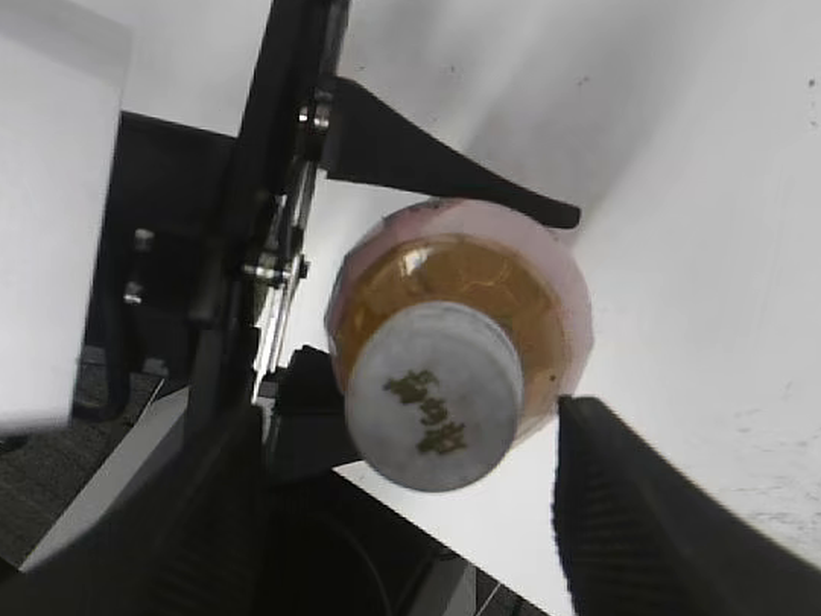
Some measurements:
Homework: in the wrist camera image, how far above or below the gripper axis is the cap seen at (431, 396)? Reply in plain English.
Just 0.009m up.
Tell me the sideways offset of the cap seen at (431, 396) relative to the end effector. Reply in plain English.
0.003m right, more or less.
